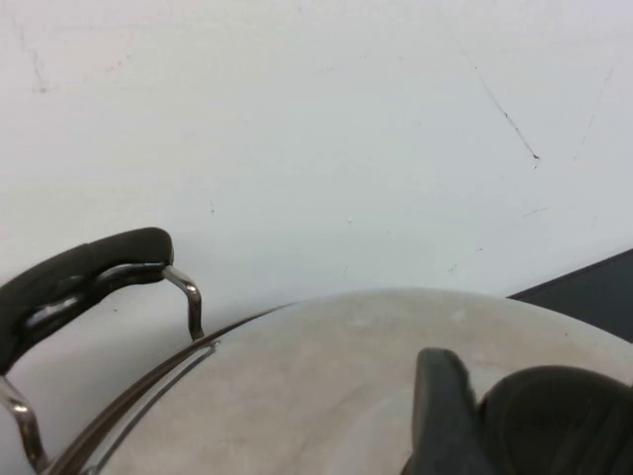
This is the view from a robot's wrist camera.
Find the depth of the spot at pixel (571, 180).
41.0 cm
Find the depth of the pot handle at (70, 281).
18.8 cm
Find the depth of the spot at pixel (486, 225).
38.6 cm
